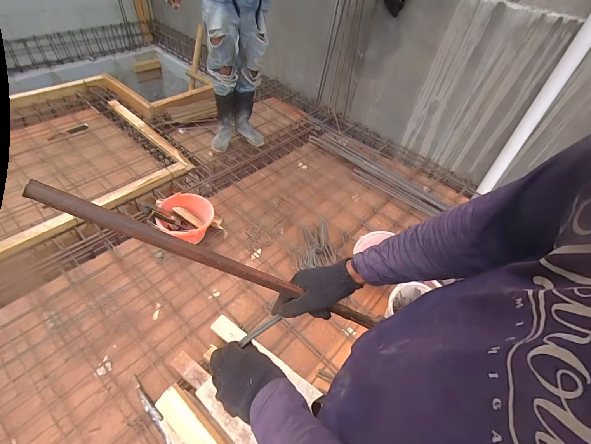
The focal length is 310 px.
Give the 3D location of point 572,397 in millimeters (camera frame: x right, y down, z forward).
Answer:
(138, 87, 152)

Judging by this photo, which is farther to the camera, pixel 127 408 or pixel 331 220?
pixel 331 220

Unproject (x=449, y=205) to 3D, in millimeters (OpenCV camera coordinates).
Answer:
(1010, -111, 2003)

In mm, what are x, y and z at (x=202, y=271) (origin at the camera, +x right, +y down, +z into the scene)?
(-447, 240, 1467)

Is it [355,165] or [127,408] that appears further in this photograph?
[355,165]

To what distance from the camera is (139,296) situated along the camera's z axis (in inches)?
54.17

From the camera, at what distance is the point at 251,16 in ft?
5.378

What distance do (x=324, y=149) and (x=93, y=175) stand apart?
1.513 metres

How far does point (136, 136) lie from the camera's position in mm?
2325

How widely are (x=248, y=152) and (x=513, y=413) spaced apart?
2.076 metres

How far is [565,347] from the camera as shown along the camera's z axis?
16.2 cm

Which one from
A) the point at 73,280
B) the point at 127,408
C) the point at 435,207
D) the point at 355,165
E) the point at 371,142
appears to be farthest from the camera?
the point at 371,142

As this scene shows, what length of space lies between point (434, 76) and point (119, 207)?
7.204 ft

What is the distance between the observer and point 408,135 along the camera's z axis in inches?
91.61

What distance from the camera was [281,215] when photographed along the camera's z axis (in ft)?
5.798

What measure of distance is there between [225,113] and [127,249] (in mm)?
1077

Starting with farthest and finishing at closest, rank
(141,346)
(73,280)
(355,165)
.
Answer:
(355,165) → (73,280) → (141,346)

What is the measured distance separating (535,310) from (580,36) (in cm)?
221.1

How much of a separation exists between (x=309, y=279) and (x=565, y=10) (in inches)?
85.39

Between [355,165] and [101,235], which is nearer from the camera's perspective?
[101,235]

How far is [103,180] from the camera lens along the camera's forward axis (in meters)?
1.843

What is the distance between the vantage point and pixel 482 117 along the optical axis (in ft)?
6.731

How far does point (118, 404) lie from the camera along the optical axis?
43.02 inches
